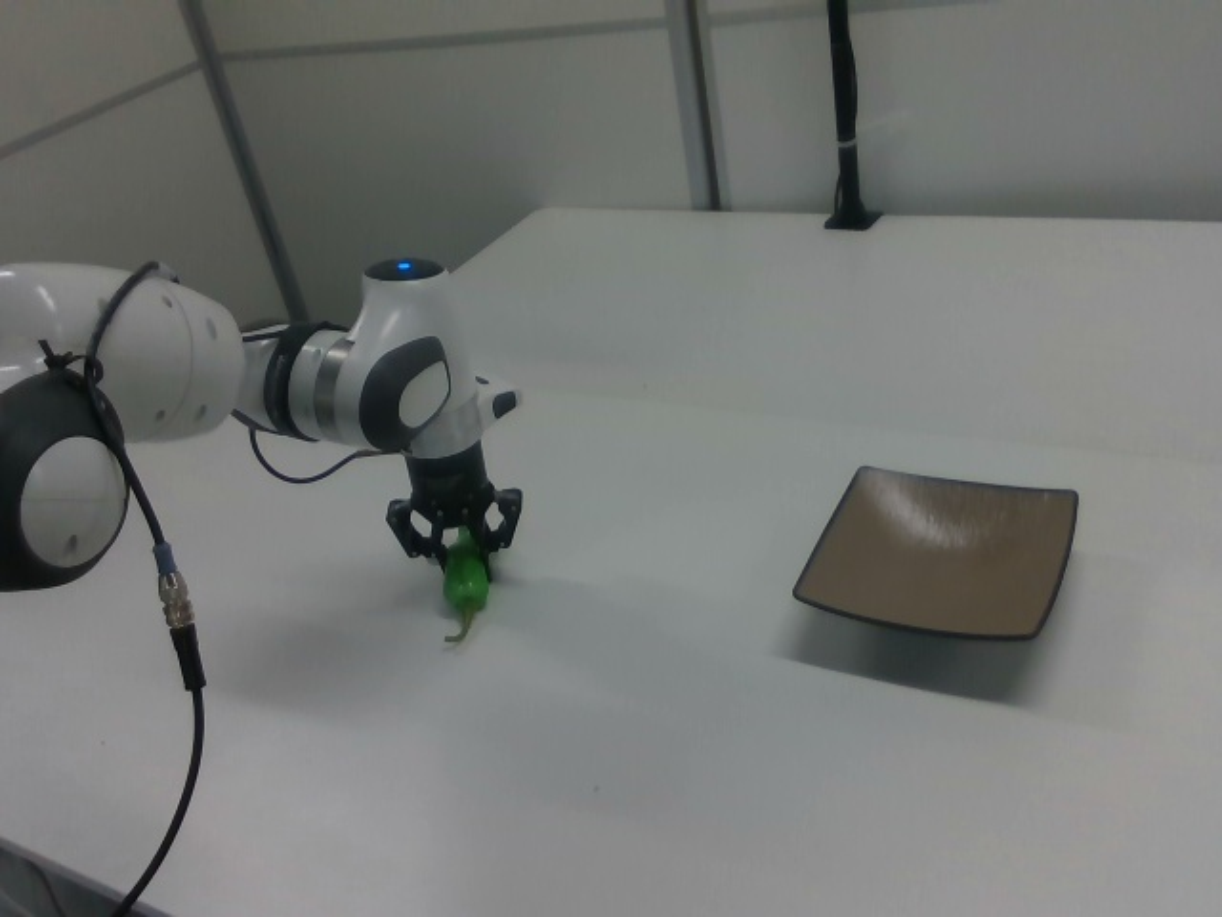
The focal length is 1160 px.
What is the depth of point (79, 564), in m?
0.608
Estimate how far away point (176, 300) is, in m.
0.737
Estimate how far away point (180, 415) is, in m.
0.740
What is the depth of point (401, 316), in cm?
97.9
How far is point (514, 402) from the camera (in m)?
1.131
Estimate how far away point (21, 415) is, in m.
0.584
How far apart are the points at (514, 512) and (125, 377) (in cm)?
51.4
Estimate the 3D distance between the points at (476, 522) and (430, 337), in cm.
22.9
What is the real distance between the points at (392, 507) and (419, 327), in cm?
24.3
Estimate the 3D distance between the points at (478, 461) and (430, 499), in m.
0.059
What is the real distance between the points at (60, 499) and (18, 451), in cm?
3.0
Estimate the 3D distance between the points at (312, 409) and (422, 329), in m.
0.116
